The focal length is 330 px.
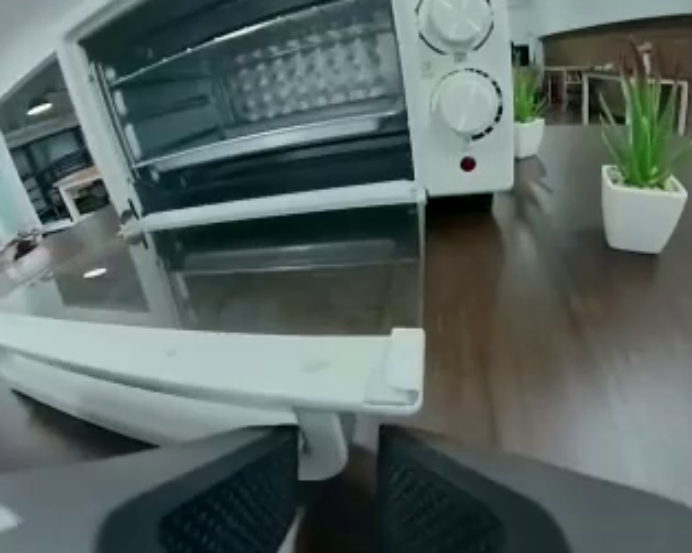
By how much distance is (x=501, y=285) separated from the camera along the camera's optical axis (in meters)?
0.202

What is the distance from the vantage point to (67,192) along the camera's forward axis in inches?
86.49

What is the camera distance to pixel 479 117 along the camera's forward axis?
225 millimetres

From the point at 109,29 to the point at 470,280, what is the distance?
416 mm

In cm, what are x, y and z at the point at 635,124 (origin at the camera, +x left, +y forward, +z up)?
(-20.7, 18.0, 10.6)

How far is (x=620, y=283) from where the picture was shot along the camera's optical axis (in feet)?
0.583

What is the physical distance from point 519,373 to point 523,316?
0.042 m

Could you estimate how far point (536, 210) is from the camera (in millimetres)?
280

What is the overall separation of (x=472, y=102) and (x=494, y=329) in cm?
16.5

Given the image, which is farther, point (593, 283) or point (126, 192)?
point (126, 192)

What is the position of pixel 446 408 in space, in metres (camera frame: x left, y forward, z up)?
(-0.044, 0.139, -0.059)

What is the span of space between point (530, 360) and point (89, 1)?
1.490 feet

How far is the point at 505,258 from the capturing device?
0.738ft

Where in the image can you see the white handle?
(206, 364)

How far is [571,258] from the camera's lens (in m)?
0.208

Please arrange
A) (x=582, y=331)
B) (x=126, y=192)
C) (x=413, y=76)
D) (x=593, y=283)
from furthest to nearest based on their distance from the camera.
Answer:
(x=126, y=192) → (x=413, y=76) → (x=593, y=283) → (x=582, y=331)

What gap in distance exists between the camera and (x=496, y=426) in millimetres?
127

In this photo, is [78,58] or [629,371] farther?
[78,58]
